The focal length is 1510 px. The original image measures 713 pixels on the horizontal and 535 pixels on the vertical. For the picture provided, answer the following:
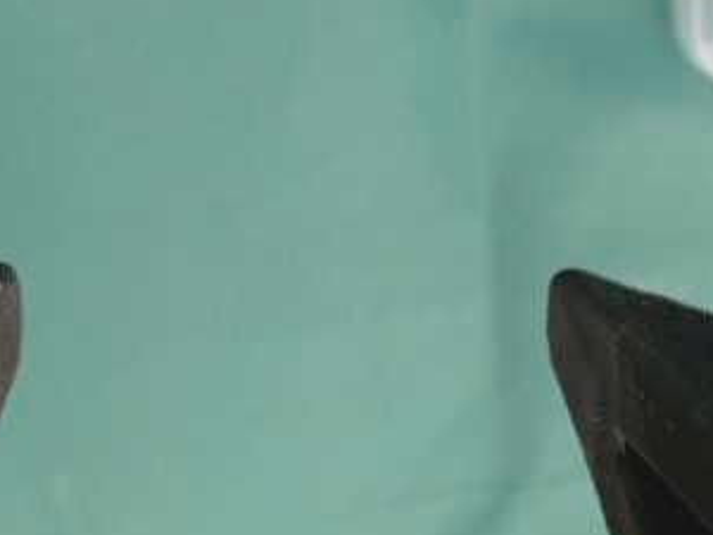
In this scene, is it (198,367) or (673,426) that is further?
(198,367)

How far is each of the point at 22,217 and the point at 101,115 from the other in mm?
36

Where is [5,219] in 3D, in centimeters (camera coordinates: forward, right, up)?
(41.6, -9.7, 1.3)

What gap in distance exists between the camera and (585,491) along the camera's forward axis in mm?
489

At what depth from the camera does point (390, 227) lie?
442mm

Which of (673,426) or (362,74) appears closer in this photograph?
(673,426)

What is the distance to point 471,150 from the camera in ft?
1.438

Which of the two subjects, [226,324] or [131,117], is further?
[226,324]

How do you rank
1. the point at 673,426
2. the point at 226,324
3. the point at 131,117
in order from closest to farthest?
the point at 673,426 < the point at 131,117 < the point at 226,324

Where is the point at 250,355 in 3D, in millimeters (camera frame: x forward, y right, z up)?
(446, -31, -26)

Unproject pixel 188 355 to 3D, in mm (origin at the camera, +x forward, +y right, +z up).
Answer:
(442, -49, -26)

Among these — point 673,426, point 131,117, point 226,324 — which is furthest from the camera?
point 226,324

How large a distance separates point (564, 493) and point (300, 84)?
0.162 meters

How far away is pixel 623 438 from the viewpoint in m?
0.147

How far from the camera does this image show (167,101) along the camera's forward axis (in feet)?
1.356

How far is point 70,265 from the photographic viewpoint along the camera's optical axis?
0.424 metres

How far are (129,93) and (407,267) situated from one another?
0.320ft

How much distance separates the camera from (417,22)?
42.1 cm

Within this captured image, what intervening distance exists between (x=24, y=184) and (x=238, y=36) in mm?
71

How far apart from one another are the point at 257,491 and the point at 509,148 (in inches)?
5.07

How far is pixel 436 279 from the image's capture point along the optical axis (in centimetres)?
45.1

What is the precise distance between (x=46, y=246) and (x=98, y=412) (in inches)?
2.14

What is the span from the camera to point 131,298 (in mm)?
432
